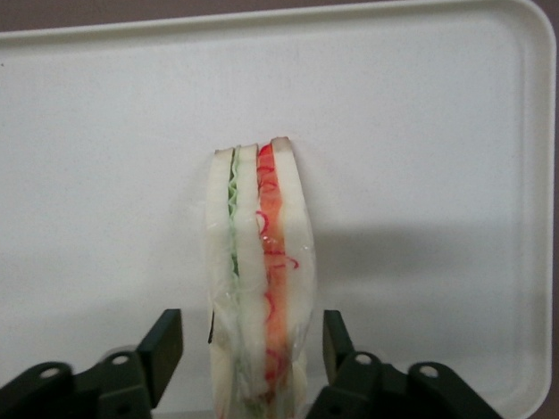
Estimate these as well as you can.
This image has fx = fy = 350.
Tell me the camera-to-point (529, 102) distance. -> Point (529, 102) sits about 21.0 centimeters away.
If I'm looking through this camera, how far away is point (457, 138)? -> I'd estimate 21.3 centimeters.
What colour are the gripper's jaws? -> The gripper's jaws are black.
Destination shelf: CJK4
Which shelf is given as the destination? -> Shelf CJK4
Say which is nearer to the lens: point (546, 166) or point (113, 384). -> point (113, 384)
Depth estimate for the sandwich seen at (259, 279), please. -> The sandwich seen at (259, 279) sits about 15.2 centimeters away.
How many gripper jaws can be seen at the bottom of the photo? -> Two
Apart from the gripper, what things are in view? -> A sandwich in clear wrapping and a white tray on a brownish surface are in view.
